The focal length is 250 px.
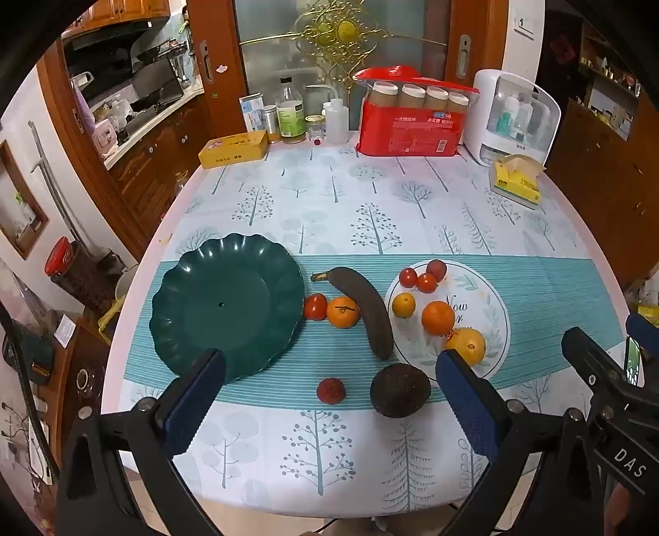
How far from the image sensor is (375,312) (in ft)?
0.987

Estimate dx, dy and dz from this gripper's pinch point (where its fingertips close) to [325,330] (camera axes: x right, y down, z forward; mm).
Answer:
(-3, 31, 192)

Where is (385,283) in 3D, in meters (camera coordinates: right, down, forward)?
(0.083, 0.006, 0.359)

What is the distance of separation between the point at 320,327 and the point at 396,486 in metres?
0.223

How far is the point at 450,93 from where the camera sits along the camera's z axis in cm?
43.3

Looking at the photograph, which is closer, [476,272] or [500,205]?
[476,272]

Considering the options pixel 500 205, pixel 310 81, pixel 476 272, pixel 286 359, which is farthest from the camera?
pixel 310 81

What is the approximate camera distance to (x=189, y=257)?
372 millimetres

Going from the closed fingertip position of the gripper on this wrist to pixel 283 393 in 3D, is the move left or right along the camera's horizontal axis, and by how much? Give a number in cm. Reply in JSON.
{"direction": "left", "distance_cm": 5.2}

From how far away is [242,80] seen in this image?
0.535 m

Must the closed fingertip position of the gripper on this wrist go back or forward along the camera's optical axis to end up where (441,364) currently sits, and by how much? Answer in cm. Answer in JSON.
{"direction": "back", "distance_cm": 2.8}

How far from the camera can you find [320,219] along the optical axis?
44.1 cm

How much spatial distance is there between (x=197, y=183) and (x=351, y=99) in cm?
49.6

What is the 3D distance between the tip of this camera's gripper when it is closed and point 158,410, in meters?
0.089

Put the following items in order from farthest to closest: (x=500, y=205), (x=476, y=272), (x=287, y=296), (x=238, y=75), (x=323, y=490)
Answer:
(x=238, y=75) → (x=500, y=205) → (x=476, y=272) → (x=287, y=296) → (x=323, y=490)

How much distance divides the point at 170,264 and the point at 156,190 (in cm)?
126.3

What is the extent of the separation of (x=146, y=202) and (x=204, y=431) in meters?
1.436

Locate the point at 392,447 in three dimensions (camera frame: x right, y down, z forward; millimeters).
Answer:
(73, 190, 234)

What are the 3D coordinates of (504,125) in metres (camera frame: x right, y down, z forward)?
(0.500, -0.435, 0.485)

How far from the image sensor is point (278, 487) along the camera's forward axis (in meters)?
0.209

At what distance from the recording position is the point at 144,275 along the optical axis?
388mm

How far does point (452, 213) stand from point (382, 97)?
287 millimetres

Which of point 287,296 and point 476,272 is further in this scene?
point 476,272

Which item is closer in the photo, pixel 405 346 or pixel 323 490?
pixel 323 490

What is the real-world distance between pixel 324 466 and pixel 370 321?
0.592 feet

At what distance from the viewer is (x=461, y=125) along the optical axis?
0.491m

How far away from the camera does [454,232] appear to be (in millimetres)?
417
